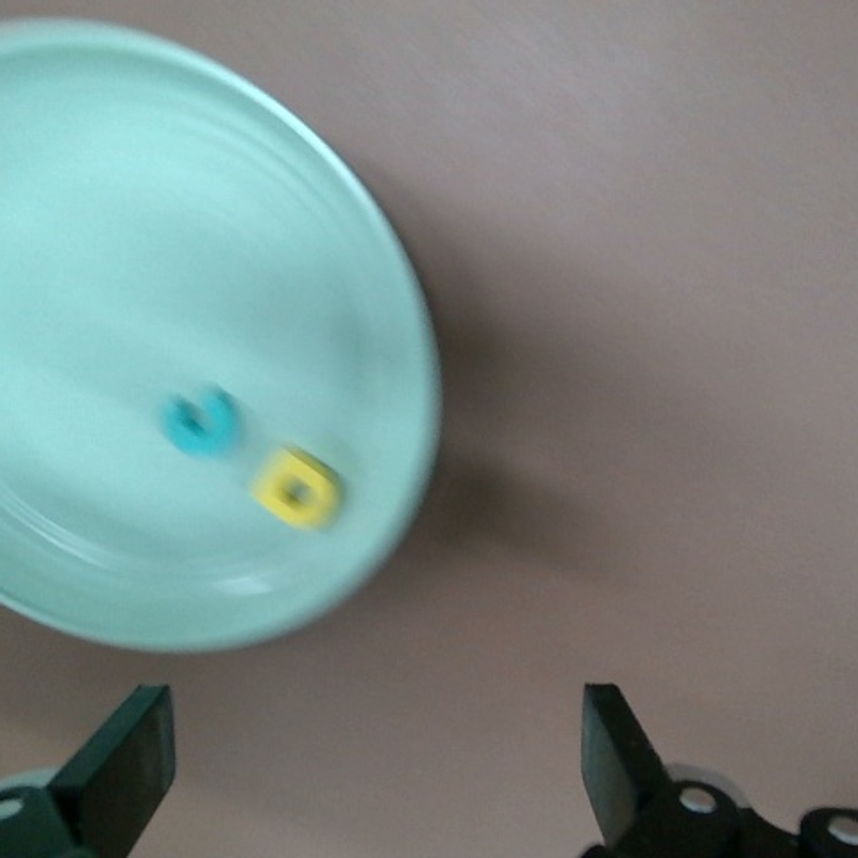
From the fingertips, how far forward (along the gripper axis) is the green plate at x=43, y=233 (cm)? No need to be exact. Roughly 7 cm
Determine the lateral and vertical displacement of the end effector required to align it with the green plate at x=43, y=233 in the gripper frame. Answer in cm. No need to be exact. Left 11 cm, up 12 cm
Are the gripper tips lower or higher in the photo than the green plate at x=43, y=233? Lower
